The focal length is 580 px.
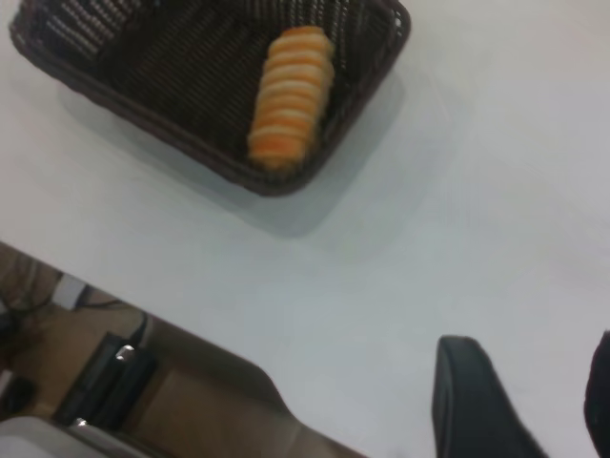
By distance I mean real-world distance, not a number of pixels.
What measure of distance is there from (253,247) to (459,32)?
28.6 centimetres

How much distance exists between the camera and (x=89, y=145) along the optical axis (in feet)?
1.80

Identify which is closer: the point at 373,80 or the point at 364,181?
the point at 373,80

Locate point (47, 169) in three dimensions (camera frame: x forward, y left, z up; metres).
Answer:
(0.543, 0.234, 0.060)

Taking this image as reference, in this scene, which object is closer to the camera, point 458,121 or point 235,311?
point 235,311

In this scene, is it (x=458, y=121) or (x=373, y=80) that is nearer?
(x=373, y=80)

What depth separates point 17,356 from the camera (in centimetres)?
155.1

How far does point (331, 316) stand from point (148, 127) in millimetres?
209

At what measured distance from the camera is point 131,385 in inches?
56.01

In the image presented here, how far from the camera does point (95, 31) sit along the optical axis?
54.9 centimetres

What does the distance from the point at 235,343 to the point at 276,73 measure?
0.740 ft

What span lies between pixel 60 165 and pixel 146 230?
0.359ft

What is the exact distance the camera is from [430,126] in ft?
1.73

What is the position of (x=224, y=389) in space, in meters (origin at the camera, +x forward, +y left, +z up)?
(1.434, 0.186, -0.384)

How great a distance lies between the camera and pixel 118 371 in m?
1.44

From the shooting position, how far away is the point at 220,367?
1452 mm

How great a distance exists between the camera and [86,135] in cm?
55.2

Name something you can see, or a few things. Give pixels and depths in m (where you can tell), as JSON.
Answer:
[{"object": "brown floor", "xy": [191, 420], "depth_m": 1.418}, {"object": "cable", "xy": [97, 305]}]
